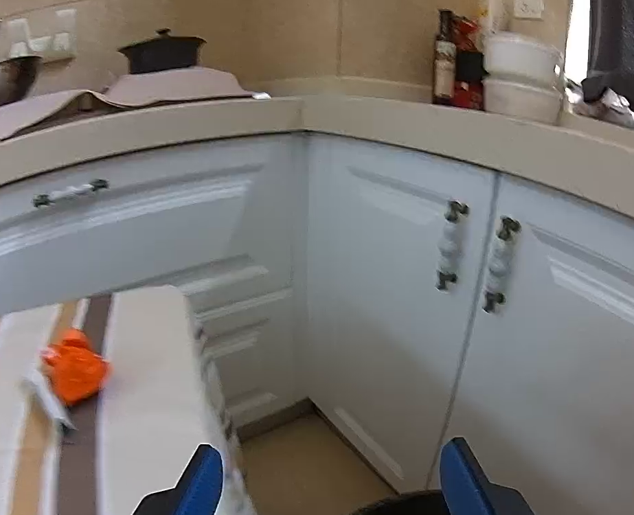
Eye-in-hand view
[INFO] point (5, 198) rearward offset from point (166, 481): 304 millimeters
[INFO] extra camera distance the beige counter located at (530, 138) compared to the white packet located at (49, 400): 155 millimeters
[INFO] camera depth of point (186, 503): 82 millimeters
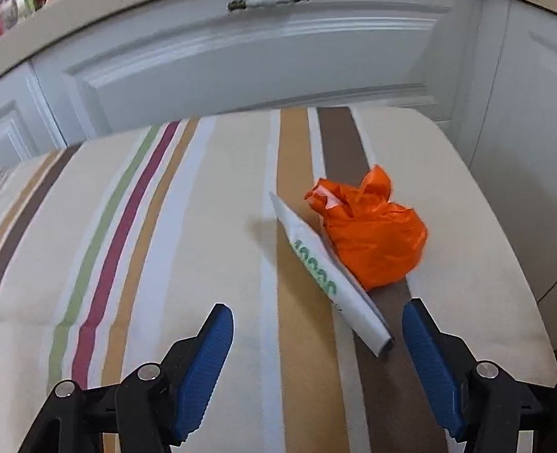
[INFO] point (469, 87) rearward offset from the white cabinets located at (262, 55): 95 millimeters
[INFO] camera depth of point (513, 29): 354 millimeters
